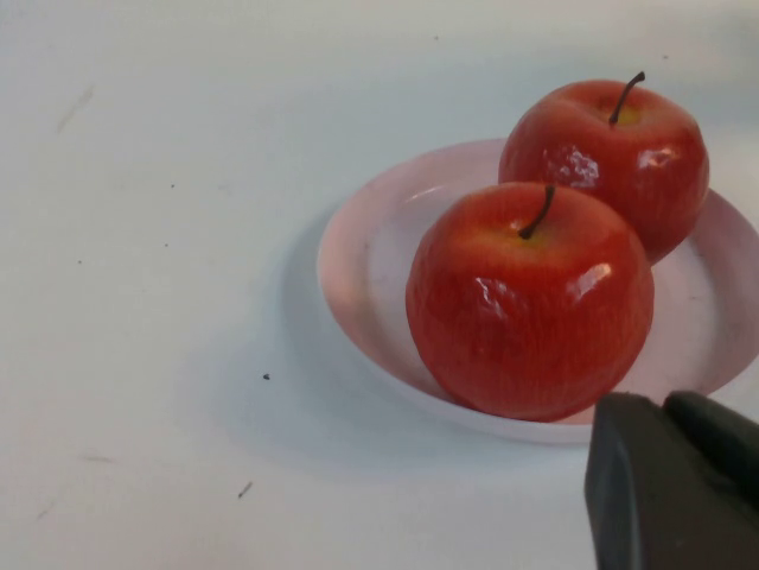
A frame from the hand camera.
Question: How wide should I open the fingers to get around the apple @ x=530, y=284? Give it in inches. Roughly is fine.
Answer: Probably around 3 inches.

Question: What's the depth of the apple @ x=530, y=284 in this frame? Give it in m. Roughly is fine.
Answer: I'd estimate 0.21 metres.

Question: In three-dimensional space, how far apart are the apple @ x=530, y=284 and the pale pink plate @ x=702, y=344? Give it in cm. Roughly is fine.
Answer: About 11 centimetres apart.

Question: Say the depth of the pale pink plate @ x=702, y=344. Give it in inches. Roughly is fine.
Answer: Looks like 11 inches.

